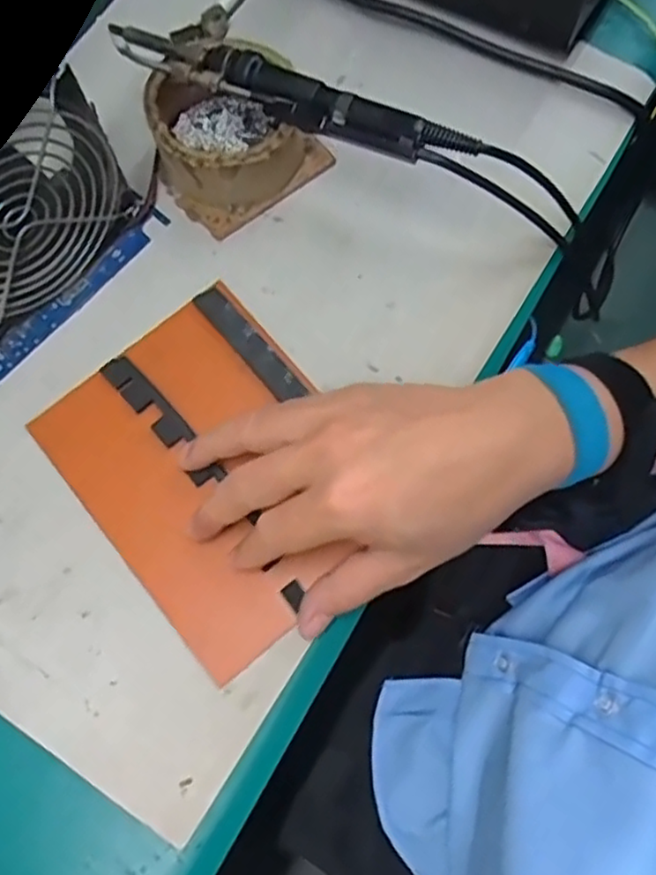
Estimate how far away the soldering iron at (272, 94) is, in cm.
35.0
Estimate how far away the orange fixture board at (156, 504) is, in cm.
35.2
